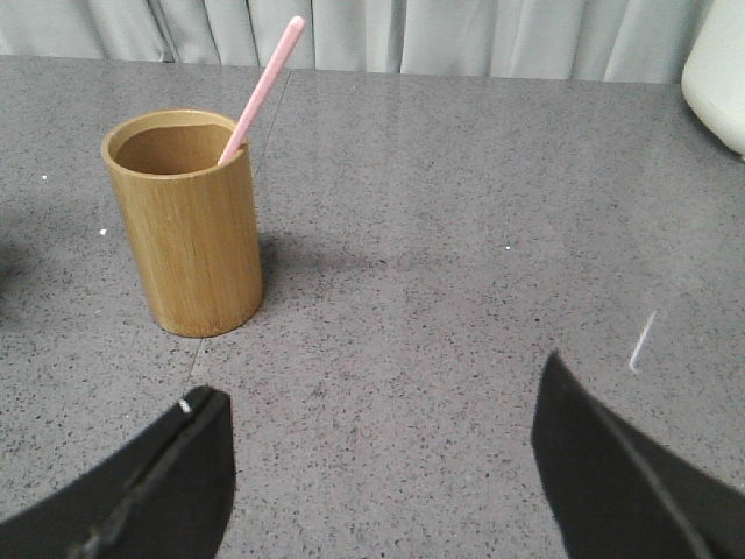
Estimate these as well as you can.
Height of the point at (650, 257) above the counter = 0.000 metres
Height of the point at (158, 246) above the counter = 0.082 metres
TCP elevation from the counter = 0.206 metres
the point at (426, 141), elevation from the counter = 0.000 metres
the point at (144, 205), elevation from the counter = 0.112 metres
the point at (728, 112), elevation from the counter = 0.048 metres
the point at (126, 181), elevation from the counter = 0.125 metres
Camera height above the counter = 0.307 metres
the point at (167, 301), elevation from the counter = 0.033 metres
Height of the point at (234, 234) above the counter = 0.082 metres
